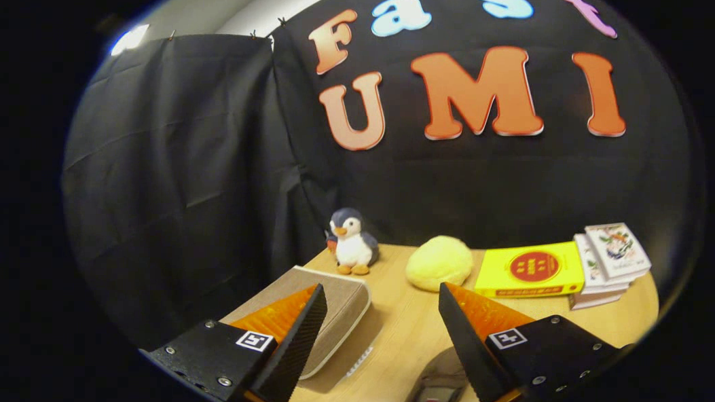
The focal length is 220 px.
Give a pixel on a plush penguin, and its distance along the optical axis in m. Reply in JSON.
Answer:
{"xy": [352, 242], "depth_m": 0.660}

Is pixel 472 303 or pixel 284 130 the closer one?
pixel 472 303

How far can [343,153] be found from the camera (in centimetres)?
93.8

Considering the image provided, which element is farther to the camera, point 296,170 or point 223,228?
point 296,170

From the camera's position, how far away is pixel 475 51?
1.478ft

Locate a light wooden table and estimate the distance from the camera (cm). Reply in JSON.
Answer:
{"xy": [412, 329], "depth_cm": 38.6}

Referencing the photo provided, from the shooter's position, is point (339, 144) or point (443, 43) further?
point (339, 144)

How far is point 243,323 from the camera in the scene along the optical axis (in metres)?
0.090

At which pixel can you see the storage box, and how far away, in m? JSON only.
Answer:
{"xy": [341, 312], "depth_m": 0.305}

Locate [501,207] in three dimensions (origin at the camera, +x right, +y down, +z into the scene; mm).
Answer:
(443, 26, 589)

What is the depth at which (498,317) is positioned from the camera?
0.086m

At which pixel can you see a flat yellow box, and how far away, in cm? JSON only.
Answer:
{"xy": [531, 269], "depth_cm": 36.5}

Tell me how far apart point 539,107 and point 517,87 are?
3.65 inches

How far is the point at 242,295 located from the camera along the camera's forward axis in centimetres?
85.5

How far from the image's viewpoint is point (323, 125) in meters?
0.956

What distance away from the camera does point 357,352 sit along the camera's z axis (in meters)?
0.351

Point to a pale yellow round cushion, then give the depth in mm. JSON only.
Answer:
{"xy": [439, 263], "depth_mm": 468}

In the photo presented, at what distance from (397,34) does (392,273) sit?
921 mm

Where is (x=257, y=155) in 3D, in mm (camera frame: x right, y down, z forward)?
(-502, -254, 1012)

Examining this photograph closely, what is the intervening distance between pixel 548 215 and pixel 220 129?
1329mm

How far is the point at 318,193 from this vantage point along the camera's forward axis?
3.699 ft

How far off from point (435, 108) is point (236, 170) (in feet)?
2.856
